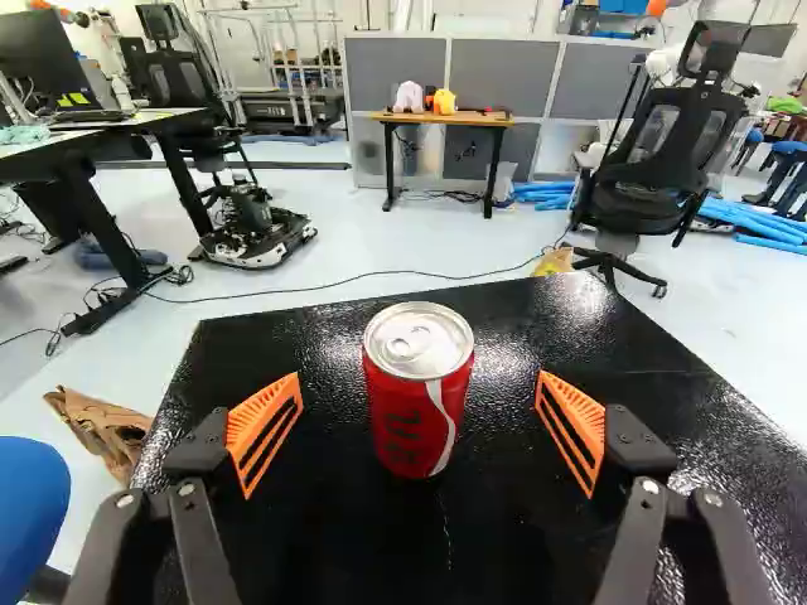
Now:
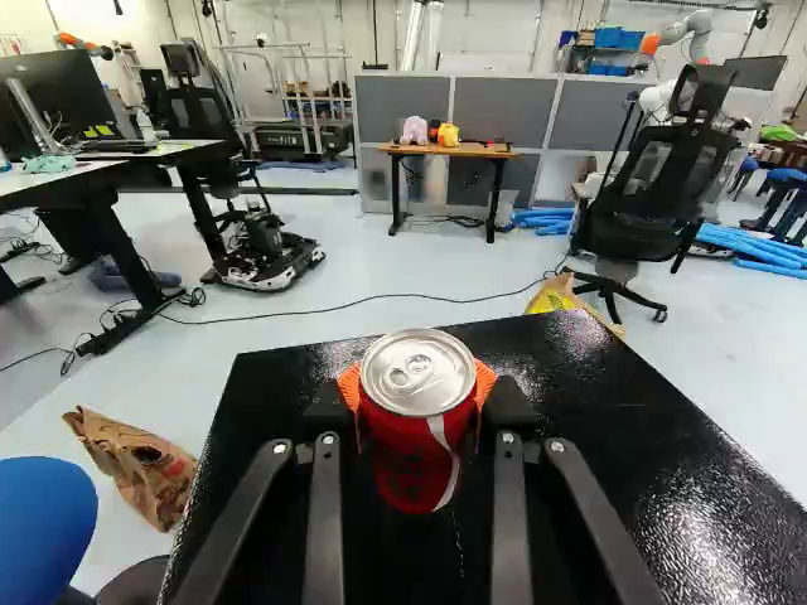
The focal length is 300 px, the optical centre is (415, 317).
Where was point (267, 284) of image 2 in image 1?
[257, 261]
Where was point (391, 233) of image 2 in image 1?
[385, 209]
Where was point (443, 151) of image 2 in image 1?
[439, 120]
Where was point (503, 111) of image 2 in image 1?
[502, 76]
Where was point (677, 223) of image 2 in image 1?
[681, 195]
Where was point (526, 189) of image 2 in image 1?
[525, 162]
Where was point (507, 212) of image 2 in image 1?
[505, 186]
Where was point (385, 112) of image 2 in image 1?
[377, 78]
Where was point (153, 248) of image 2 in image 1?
[137, 225]
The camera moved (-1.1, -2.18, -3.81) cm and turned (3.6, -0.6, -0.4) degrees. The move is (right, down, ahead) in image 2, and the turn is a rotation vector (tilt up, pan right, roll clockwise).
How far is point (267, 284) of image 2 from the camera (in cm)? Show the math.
Same point in image 1: (257, 261)
Lens distortion: small
With the camera's turn undone = (257, 261) rotated by (-3.6, 0.6, 0.4) degrees = (263, 279)
Disparity in y = 279 - 284 = -5 px, too small to triangulate
Depth: about 181.8 cm
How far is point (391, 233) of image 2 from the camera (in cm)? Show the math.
Same point in image 1: (385, 209)
Lens distortion: small
With the camera's turn undone = (385, 209) rotated by (-3.6, 0.6, 0.4) degrees = (389, 230)
Disparity in y = 230 - 233 = -3 px, too small to triangulate
Depth: about 270.6 cm
